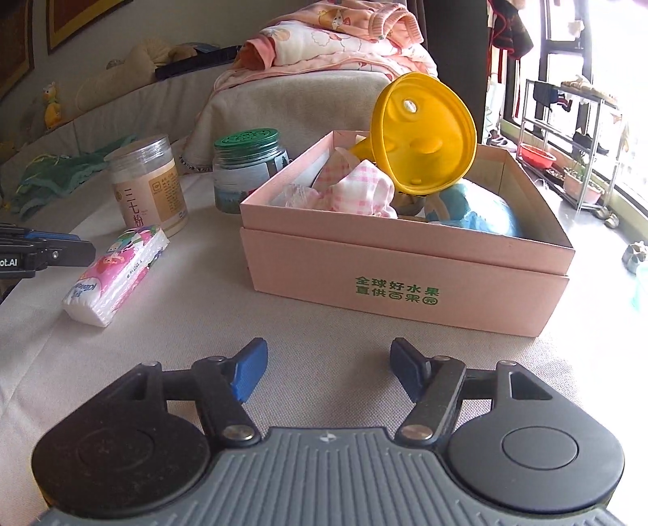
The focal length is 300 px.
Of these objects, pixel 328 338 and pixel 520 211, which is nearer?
pixel 328 338

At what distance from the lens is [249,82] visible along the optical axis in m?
0.348

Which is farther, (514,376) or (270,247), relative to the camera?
(270,247)

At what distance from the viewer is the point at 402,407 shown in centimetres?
13.8

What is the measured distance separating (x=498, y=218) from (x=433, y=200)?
0.053m

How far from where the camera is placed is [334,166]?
0.652 ft

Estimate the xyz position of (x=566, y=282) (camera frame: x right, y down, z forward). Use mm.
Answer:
(133, 5, 130)

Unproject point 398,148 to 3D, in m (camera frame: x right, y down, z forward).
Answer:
(0.055, -0.098, 0.218)

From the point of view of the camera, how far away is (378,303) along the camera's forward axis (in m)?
0.180

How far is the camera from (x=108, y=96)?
82.7 centimetres

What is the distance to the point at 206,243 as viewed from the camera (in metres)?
0.266

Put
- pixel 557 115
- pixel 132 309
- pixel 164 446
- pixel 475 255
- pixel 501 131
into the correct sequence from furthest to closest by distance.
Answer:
pixel 501 131 > pixel 557 115 > pixel 132 309 > pixel 475 255 > pixel 164 446

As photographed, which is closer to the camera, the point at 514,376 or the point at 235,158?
the point at 514,376

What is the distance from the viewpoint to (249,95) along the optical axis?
13.41 inches

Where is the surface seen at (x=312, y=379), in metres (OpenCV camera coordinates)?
(-0.008, 0.056, 0.155)

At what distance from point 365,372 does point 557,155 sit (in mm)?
2754

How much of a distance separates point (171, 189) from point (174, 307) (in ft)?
0.439

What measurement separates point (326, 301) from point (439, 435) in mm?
141

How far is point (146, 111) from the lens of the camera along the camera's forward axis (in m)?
0.870

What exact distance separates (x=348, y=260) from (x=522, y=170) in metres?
0.183

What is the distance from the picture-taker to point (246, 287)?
21.5 centimetres

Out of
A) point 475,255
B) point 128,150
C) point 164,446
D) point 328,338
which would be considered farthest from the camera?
point 128,150

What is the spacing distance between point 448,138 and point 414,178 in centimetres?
4.7
